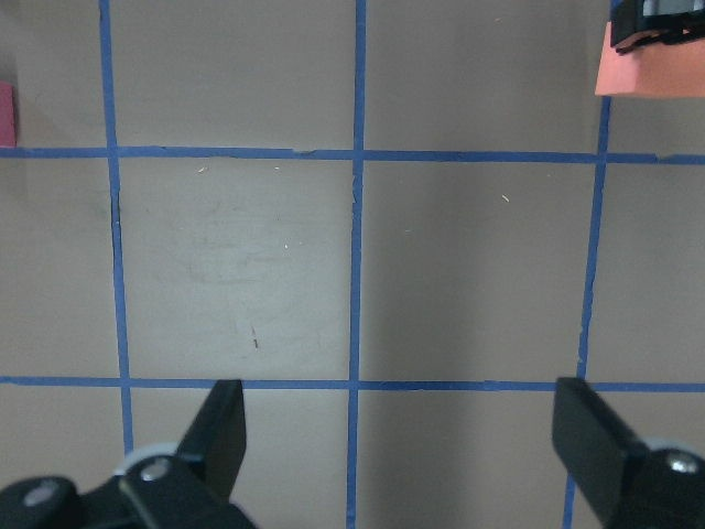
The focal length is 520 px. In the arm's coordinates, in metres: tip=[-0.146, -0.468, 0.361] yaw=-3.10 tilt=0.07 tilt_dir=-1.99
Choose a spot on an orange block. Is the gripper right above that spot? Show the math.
Orange block: at (657, 71)
Spot straight below the gripper: (369, 250)
Error right in the picture ~ 0.216 m
Error up in the picture ~ 0.147 m
Picture right, in the arm's axes = (cos(yaw), sin(yaw)) = (cos(-3.10), sin(-3.10)) = (-0.999, -0.042)
Picture up, in the arm's axes = (-sin(yaw), cos(yaw)) = (0.042, -0.999)
Move = error right * picture right + error up * picture up = 0.216 * (-0.999, -0.042) + 0.147 * (0.042, -0.999) = (-0.210, -0.156) m
Target = tip + move = (-0.146, -0.468) + (-0.210, -0.156) = (-0.356, -0.624) m
Distance to move = sqrt((-0.210)**2 + (-0.156)**2) = 0.262 m
Lined up (within 0.02 m)? 0.262 >= 0.02, so no
